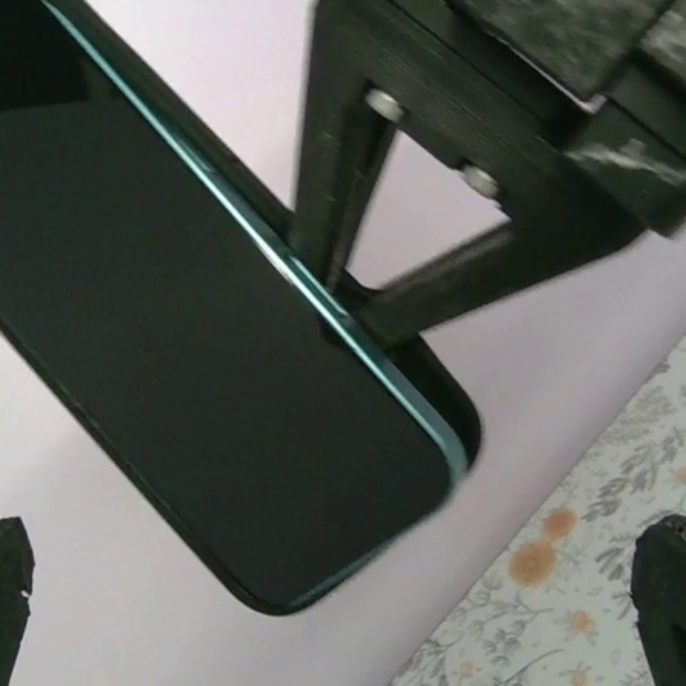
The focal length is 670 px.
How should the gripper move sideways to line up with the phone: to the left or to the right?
left
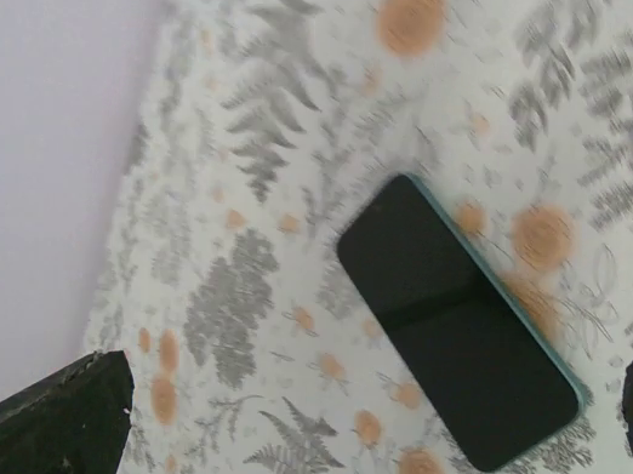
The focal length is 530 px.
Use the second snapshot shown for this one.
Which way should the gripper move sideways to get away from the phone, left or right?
left
